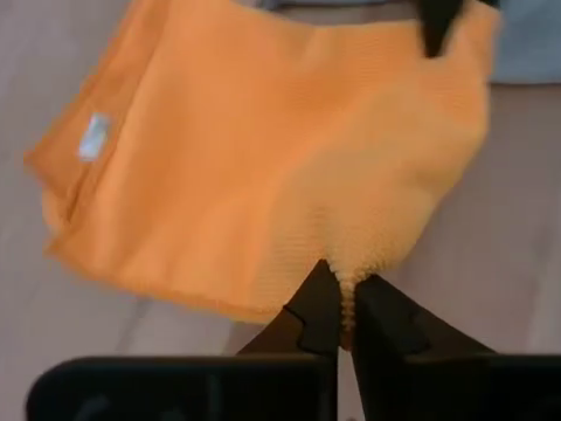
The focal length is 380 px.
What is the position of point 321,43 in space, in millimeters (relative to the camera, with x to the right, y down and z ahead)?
(20, -78, 177)

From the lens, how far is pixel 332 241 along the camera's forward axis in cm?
10.3

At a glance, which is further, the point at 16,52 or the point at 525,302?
the point at 16,52

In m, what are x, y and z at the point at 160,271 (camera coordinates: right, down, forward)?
(-0.051, 0.026, 0.165)

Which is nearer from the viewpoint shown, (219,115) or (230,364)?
(230,364)

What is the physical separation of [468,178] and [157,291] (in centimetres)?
16.7

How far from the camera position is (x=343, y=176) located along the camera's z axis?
0.112 metres

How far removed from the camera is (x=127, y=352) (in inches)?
7.01

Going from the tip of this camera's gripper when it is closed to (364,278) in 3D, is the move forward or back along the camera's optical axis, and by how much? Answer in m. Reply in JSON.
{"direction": "back", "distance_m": 0.018}

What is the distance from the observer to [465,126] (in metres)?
0.124

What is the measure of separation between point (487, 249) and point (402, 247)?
11.1 centimetres

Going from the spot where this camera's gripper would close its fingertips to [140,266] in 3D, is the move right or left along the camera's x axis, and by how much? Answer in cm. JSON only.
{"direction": "left", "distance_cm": 7.8}

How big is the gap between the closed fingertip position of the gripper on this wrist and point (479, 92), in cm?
8.5

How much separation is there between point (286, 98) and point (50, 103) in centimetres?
12.9

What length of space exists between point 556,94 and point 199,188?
212 millimetres

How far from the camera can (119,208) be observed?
6.63 inches

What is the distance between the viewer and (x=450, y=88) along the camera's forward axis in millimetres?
131

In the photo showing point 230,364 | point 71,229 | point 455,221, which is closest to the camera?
point 230,364

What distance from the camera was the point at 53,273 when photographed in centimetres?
18.7

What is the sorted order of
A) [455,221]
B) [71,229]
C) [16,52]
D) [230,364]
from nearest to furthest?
[230,364] < [71,229] < [455,221] < [16,52]

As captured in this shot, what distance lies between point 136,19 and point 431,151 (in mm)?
156

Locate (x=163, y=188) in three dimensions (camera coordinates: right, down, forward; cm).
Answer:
(-5.3, -1.0, 17.5)

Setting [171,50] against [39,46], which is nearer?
[171,50]

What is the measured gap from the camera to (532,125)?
207mm

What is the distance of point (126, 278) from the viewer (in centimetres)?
16.7

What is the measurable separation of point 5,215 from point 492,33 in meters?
0.234

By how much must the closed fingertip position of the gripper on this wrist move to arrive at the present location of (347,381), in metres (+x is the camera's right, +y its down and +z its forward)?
(0.014, 0.060, 0.066)
